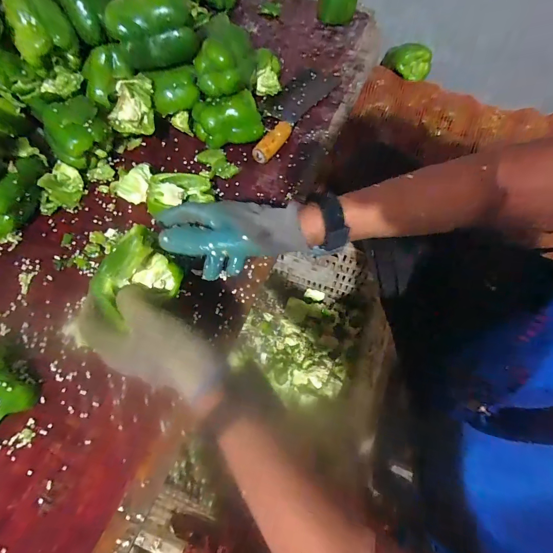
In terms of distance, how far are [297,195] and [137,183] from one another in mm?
243

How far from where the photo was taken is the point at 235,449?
27.8 centimetres

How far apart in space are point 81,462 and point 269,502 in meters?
0.25

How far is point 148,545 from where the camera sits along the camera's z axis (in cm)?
41.2

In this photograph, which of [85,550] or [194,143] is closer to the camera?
[85,550]

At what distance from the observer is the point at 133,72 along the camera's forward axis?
504 millimetres

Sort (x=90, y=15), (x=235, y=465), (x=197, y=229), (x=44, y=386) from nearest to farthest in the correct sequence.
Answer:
(x=235, y=465)
(x=197, y=229)
(x=44, y=386)
(x=90, y=15)

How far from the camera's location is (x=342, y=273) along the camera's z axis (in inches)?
27.06

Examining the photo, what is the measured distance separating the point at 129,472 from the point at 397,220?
395mm

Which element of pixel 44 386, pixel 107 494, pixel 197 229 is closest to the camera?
pixel 197 229

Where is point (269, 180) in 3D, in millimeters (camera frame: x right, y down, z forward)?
(-12, -157, 548)

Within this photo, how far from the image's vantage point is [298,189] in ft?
1.79

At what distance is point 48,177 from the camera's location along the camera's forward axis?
491 millimetres

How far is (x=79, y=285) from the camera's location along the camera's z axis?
0.46 meters

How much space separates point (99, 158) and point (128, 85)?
119 millimetres

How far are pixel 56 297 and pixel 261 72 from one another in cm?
48.0

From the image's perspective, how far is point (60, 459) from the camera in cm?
37.8

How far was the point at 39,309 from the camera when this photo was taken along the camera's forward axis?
0.45 m

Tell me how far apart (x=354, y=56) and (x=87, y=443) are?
31.52 inches

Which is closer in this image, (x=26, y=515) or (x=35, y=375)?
(x=26, y=515)

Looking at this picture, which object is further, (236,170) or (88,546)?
(236,170)

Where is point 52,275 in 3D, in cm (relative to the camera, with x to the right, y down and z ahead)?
(-31.3, -0.2, 46.8)

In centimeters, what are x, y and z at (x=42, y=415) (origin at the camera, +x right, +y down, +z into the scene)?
(-27.6, 16.3, 39.5)
